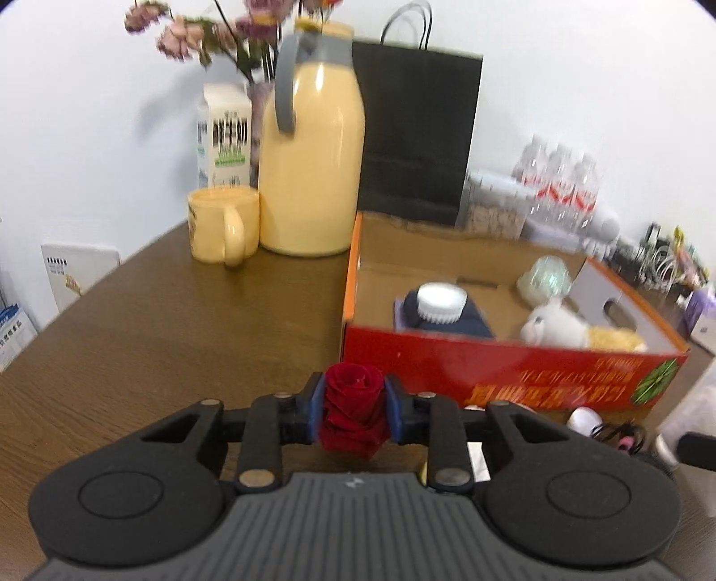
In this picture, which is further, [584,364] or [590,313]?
[590,313]

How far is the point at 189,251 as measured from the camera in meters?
0.42

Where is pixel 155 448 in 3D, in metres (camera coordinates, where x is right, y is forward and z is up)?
(-0.047, 0.062, -0.035)

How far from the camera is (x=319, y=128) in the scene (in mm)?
360

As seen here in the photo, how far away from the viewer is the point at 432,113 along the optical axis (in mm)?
461

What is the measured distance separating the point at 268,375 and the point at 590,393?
25.5 centimetres

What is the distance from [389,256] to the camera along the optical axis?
0.41 metres

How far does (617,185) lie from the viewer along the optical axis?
566 millimetres

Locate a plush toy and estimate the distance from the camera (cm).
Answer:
(560,329), 25.8 cm

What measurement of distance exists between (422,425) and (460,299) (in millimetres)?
192

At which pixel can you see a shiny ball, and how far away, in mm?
(546, 279), 346 mm

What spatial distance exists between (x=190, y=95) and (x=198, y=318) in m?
0.56

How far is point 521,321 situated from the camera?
0.35 m

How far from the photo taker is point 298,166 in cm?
38.0

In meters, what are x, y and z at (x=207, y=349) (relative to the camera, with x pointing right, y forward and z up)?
(-0.123, 0.257, -0.043)

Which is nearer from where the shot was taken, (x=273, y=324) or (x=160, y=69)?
(x=273, y=324)

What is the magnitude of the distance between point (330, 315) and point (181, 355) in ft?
0.47

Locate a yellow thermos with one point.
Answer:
(311, 166)

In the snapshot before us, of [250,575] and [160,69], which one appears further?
[160,69]

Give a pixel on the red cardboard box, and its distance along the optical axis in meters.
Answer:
[515,371], 0.196 meters

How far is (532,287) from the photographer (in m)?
0.36
